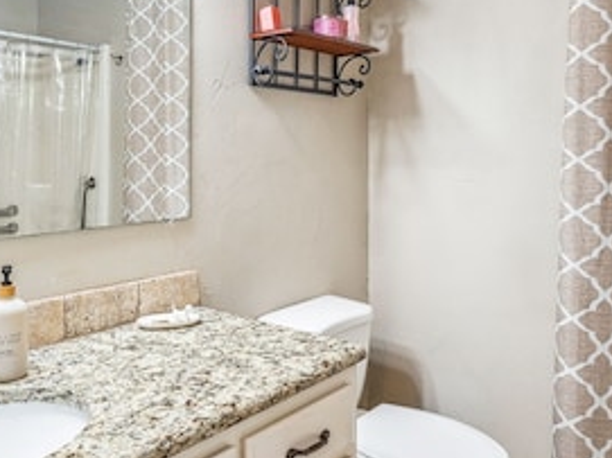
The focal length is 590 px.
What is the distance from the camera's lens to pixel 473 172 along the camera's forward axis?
79.9 inches

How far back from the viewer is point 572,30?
171 cm

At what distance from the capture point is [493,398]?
6.83 feet

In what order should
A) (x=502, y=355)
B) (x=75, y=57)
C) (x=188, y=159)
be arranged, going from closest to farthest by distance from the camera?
(x=75, y=57)
(x=188, y=159)
(x=502, y=355)

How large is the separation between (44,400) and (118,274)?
0.45 m

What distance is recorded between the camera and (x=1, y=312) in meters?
1.07

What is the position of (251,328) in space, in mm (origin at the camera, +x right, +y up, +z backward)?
(-129, -225, -1416)

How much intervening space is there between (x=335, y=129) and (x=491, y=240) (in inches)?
25.7

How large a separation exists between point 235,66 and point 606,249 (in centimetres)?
120

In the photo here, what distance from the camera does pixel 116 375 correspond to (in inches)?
43.9

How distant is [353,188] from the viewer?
222 centimetres

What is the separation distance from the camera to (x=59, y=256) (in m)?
1.33

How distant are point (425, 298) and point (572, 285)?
0.55 meters

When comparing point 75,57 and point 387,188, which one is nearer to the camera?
point 75,57

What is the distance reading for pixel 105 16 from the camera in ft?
4.42

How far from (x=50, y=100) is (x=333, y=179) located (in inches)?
42.1

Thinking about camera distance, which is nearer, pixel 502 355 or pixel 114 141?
pixel 114 141

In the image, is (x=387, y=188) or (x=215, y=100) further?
(x=387, y=188)

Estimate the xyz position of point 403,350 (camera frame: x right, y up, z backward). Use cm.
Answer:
(36, -44, -228)

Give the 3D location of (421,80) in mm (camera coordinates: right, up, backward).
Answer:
(414, 545, -2100)

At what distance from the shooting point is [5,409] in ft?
3.43

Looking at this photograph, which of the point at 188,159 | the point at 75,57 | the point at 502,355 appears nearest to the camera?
the point at 75,57

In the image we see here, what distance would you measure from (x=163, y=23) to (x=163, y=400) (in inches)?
37.5
